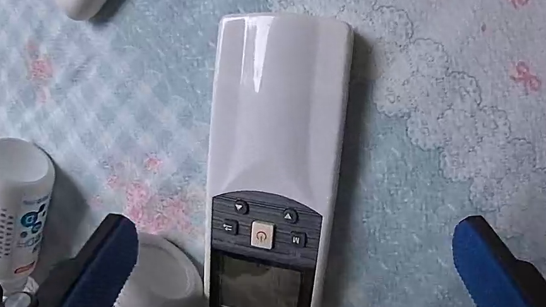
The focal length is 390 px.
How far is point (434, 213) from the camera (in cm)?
16.3
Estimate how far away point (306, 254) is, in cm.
16.0
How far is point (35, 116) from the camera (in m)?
0.200
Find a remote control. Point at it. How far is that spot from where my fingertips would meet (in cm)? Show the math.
Where the fingertips would meet: pixel (295, 218), depth ~ 12.9 cm
Remote control: pixel (276, 173), depth ~ 15.9 cm
Ahead = object depth - fingertip depth = 15.9 - 12.9 = 3.0 cm
Right of the fingertips ~ -0.8 cm
Down from the fingertips ~ -1.1 cm
Straight-line distance = sqrt(ahead**2 + right**2 + down**2) = sqrt(3.0**2 + (-0.8)**2 + (-1.1)**2) = 3.3 cm
